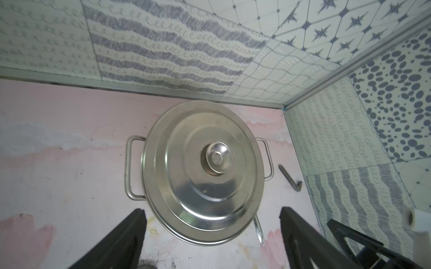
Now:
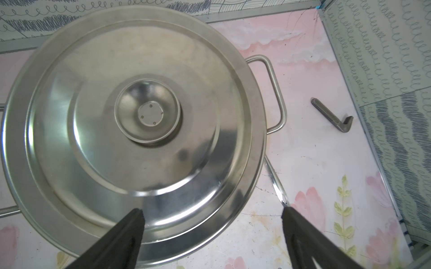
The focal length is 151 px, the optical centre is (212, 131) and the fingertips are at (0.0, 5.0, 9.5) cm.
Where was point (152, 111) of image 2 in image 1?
[217, 157]
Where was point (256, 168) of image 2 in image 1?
[259, 199]
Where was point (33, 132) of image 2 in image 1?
[167, 155]
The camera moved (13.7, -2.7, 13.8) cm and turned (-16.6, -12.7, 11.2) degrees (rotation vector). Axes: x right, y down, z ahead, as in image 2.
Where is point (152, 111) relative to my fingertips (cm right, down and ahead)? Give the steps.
In image 1: (217, 157)
Lens distortion: small
With the camera's turn undone = (217, 157) rotated by (16.6, 12.7, -11.2) degrees = (252, 108)
Shift in x = 252 - 152 = 100 px
Pixels from centre = 252 - 212 = 40 px
Depth = (focal length * move right - pixels from centre * move ahead) / shift = (151 * 13.7 - 40 * 13.8) / 100 = (2068.7 - 552) / 100 = 1516.7 / 100 = 15.2 cm
Right of the camera = (x - centre x) * depth / focal length = (152 - 212) * 15.2 / 151 = -6.0 cm
Down from the camera = (y - centre y) * depth / focal length = (111 - 131) * 15.2 / 151 = -2.0 cm
Offset = (right, down, depth) - fingertips = (-6.0, -2.0, 15.2) - (0.0, 5.0, 9.5) = (-6.0, -7.0, 5.7) cm
Would closing now pinch that exact spot? no
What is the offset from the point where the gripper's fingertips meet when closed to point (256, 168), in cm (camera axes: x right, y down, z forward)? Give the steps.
In image 1: (259, 199)
Lens distortion: small
With the camera's turn undone = (259, 199) rotated by (16.6, 12.7, -11.2) degrees = (303, 142)
Shift in x = 303 - 256 = 47 px
Pixels from centre = 303 - 212 = 91 px
Depth = (focal length * move right - pixels from centre * move ahead) / shift = (151 * 13.7 - 91 * 13.8) / 47 = (2068.7 - 1255.8) / 47 = 812.9 / 47 = 17.3 cm
Right of the camera ≈ 5.0 cm
Down from the camera ≈ 4.0 cm
Offset = (right, down, depth) - fingertips = (5.0, 4.0, 17.3) - (0.0, 5.0, 9.5) = (5.0, -1.0, 7.8) cm
Would closing now pinch that exact spot? no
